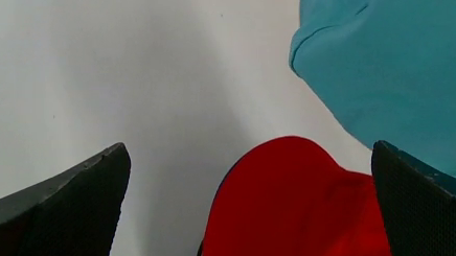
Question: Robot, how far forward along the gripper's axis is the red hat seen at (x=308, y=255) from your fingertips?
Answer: 2.4cm

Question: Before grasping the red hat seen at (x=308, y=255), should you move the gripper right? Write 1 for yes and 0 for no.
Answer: 1

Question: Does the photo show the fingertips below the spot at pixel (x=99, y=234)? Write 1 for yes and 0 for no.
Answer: 0

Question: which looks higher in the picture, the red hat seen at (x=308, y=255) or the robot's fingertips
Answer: the robot's fingertips

